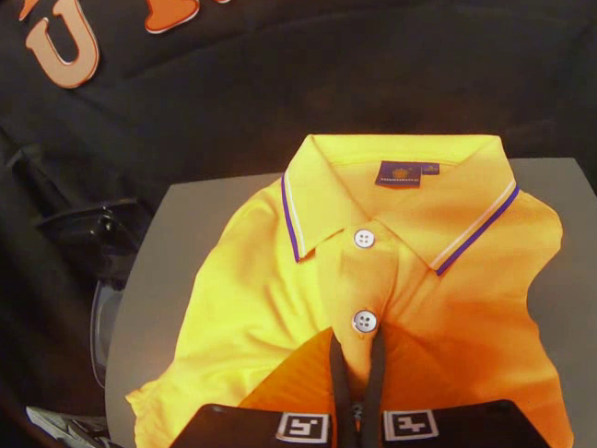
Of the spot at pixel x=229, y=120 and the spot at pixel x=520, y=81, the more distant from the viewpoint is the spot at pixel x=229, y=120.
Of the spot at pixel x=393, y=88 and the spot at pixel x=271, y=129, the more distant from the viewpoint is the spot at pixel x=271, y=129.
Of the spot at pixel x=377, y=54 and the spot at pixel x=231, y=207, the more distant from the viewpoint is the spot at pixel x=377, y=54.
